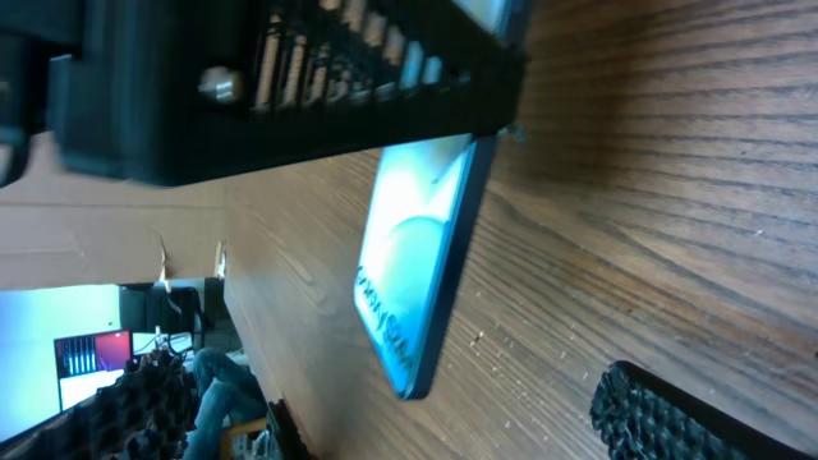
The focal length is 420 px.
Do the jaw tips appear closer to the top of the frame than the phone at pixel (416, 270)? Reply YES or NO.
NO
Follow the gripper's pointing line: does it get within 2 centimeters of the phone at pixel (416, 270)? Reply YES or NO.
YES
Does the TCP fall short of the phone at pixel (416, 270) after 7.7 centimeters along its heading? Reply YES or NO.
NO
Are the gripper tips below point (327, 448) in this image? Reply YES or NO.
NO
